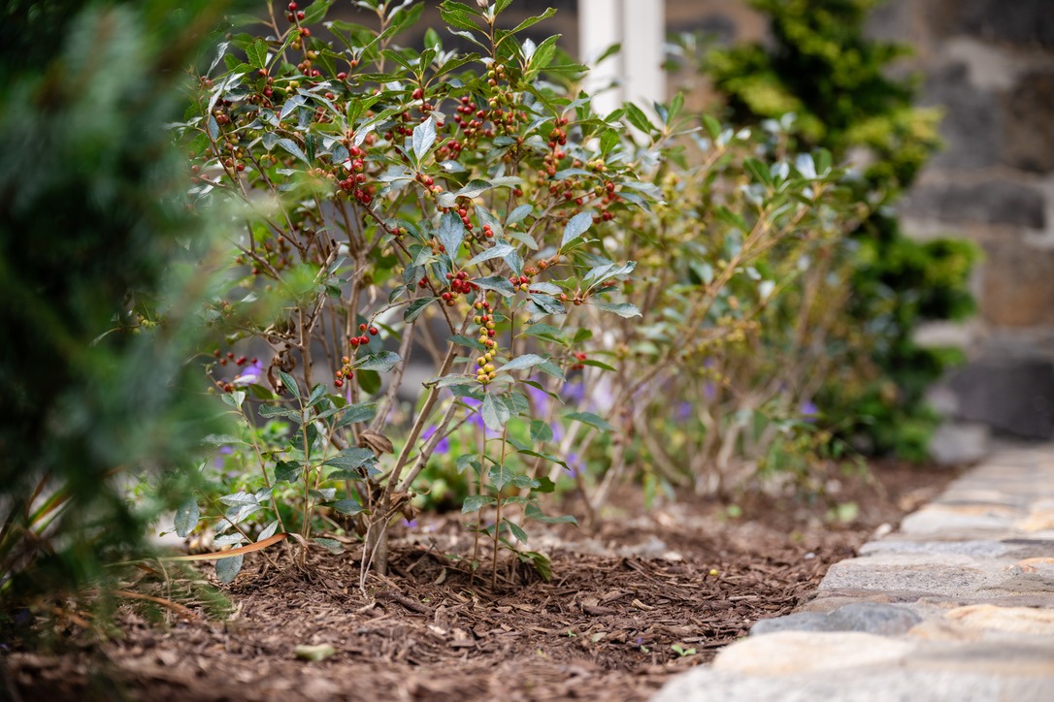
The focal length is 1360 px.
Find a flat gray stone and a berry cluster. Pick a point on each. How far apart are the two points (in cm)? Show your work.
Flat gray stone: pixel (913, 574), depth ~ 181.5 cm
Berry cluster: pixel (486, 342), depth ~ 159.3 cm
Gap in the image plane ~ 64.1 cm
Depth gap = 181.5 - 159.3 = 22.2 cm
Distance = sqrt(gap in the image plane**2 + depth gap**2) = sqrt(64.1**2 + 22.2**2) = 67.8 cm
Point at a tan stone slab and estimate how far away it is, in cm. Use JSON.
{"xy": [810, 653], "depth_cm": 141.1}
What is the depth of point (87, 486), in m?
1.250
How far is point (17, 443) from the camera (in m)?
1.276
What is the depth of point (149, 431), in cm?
121.5
